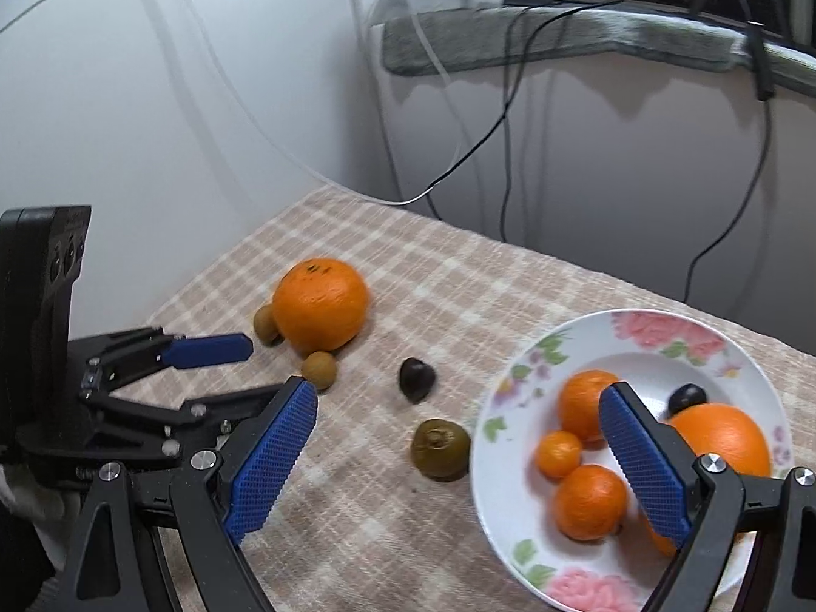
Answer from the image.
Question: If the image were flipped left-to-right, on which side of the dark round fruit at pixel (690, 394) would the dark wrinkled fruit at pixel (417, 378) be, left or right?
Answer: right

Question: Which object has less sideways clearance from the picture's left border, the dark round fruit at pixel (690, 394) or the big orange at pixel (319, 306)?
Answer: the big orange

